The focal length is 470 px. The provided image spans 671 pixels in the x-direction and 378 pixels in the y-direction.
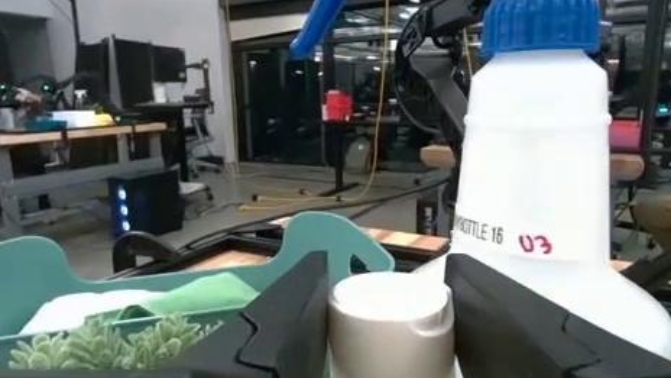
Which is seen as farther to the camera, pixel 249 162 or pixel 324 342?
pixel 249 162

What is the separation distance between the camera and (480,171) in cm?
14.1

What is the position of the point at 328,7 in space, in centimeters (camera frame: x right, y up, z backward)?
(-0.2, 6.4, -16.6)

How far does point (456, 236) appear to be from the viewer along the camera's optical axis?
15.2 cm

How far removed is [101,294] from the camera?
1.181 feet

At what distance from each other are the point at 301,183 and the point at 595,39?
4918 mm

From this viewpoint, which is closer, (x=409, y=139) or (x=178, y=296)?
(x=178, y=296)

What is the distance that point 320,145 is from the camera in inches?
213.91

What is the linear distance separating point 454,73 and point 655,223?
1.799 metres

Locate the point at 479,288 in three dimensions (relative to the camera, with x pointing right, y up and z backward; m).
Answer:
(0.026, -0.018, -0.084)

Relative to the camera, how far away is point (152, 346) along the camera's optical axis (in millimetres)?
168

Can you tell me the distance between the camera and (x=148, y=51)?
4120 millimetres

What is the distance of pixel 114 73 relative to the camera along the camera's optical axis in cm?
386.8

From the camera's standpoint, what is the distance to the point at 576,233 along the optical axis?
0.131 metres

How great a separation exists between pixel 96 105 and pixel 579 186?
4.072m

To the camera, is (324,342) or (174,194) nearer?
(324,342)

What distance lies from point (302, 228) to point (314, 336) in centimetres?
34.0

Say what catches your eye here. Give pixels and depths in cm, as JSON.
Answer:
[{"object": "small white bottle", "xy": [388, 342], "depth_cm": 9.1}]
